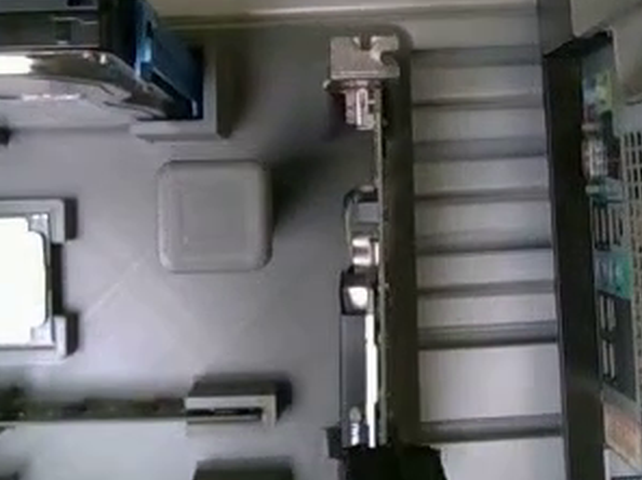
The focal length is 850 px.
how about the gpu located at [370, 254], is it farther than 500 mm from the camera
Answer in JSON.

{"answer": false}

dist pixel [509, 407] to the gpu located at [370, 254] (millimetres)? Answer in JSON.

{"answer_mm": 125}

Give the depth of the tray located at [135, 342] relative to the camera. Use millimetres. Answer in JSON.

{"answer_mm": 360}

How far into the scene is pixel [186, 59], counting from the camera (millimetres)? Answer in JSON.

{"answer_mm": 300}

How far does pixel [485, 165] lie from the point of view of this shot (millimetres)? Answer in JSON.

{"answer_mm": 363}

Say the depth of pixel [14, 219]. Use millimetres. Answer in JSON.

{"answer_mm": 344}

How far into the scene is pixel [509, 407], counting from the camera (millimetres)? Answer in JSON.

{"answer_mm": 369}

Less than 200 mm between the lens and pixel [442, 210]? Answer in JSON.

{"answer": false}

